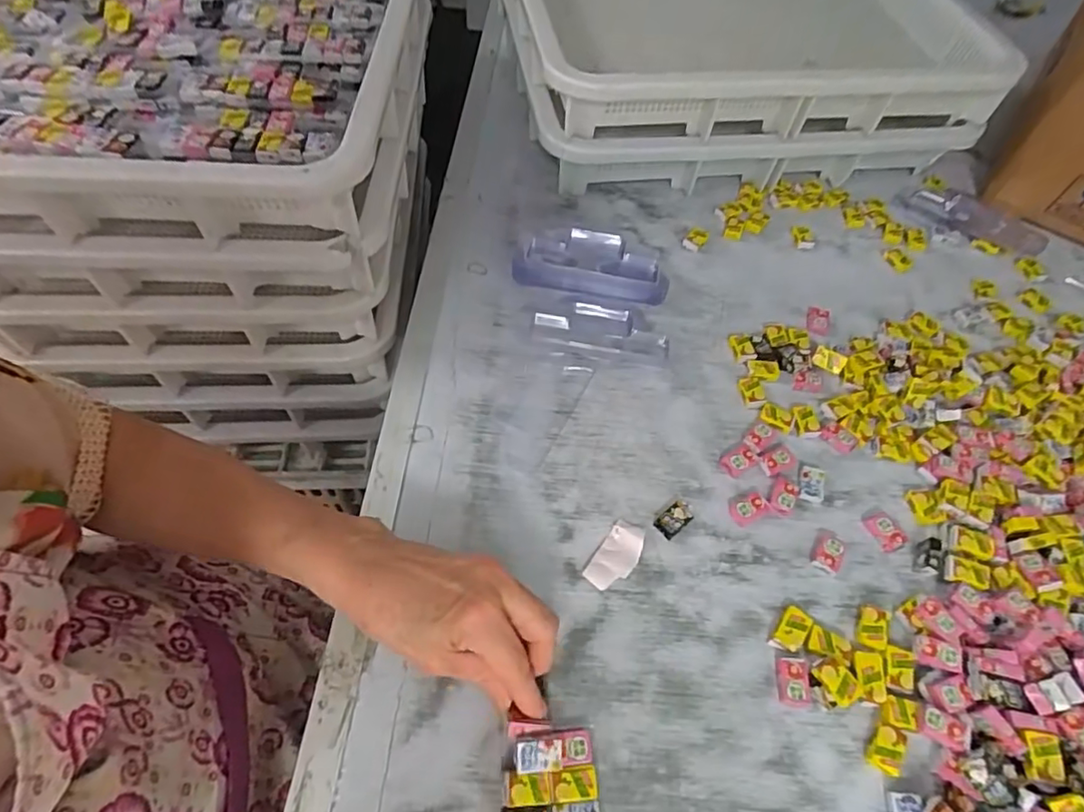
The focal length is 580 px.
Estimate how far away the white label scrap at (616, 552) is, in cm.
40.5
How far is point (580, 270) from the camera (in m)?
0.534
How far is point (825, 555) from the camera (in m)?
0.409
